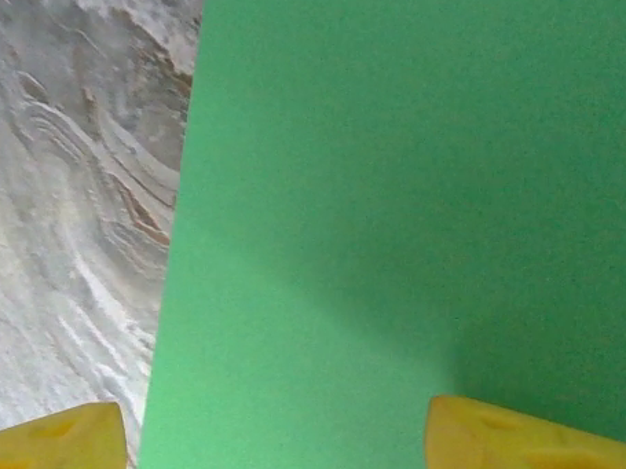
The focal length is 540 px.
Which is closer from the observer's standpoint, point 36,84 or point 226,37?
point 226,37

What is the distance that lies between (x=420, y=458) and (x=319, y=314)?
0.036 m

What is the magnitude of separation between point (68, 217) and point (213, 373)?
0.067m

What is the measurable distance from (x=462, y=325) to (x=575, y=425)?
2.5cm

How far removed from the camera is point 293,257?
11.8 cm

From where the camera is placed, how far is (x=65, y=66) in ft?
0.472

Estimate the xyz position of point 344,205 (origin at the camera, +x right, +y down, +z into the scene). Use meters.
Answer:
(0.006, -0.006, 0.110)

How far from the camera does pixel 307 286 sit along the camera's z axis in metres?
0.118

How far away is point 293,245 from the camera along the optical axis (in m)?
0.118

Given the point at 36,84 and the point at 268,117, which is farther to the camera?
the point at 36,84

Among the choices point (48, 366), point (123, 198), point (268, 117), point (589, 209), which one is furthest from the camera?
point (48, 366)

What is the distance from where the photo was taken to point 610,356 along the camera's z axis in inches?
3.64

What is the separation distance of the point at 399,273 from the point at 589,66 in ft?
0.156

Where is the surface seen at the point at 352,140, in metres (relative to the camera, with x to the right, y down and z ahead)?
(0.008, -0.018, 0.106)

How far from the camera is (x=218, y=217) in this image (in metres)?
0.127

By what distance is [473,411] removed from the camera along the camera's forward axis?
86mm

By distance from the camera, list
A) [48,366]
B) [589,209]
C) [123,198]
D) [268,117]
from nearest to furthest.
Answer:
1. [589,209]
2. [268,117]
3. [123,198]
4. [48,366]

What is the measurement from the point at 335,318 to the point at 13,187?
12.1cm

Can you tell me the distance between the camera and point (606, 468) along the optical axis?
0.234 ft

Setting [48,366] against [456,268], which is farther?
[48,366]

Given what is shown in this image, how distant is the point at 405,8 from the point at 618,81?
1.44 inches

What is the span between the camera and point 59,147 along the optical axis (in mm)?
153

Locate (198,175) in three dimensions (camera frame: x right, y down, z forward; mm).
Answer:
(-27, -14, 127)
